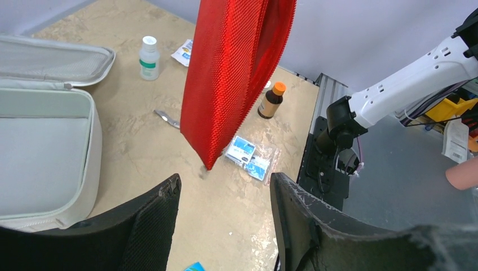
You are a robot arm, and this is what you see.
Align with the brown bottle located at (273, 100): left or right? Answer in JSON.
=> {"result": "right"}
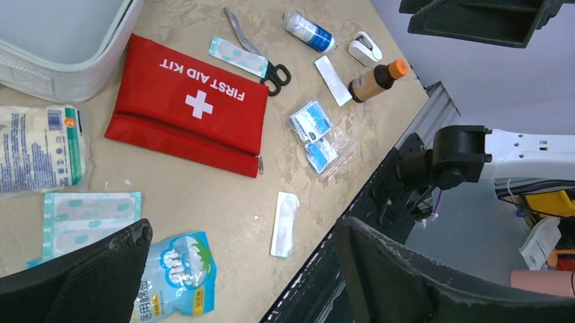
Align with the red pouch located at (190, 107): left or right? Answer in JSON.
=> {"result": "left"}
